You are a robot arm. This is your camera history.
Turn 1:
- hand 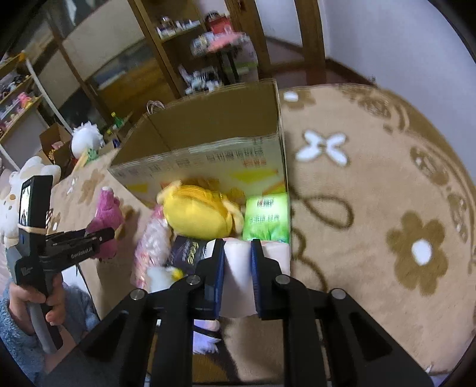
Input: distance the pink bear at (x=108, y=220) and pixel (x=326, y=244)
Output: 30.6 cm
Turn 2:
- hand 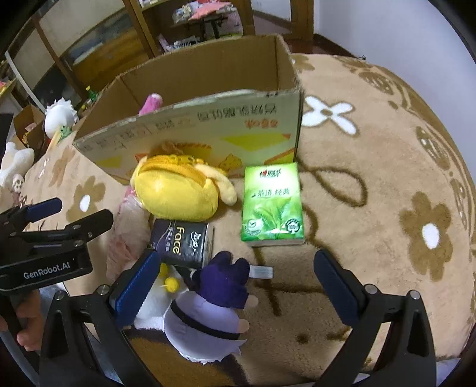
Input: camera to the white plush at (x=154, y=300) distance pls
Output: 16.5 cm
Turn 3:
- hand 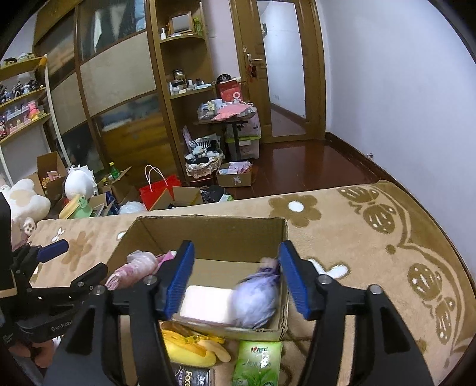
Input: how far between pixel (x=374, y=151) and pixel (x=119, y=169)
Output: 219.6 cm
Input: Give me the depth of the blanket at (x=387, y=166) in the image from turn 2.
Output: 17.1 cm
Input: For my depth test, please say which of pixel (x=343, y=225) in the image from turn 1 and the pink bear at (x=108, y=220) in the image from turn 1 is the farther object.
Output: the pink bear at (x=108, y=220) in the image from turn 1
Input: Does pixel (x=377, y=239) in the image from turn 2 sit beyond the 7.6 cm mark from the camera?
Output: yes
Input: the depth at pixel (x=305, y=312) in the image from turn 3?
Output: 6.2 cm
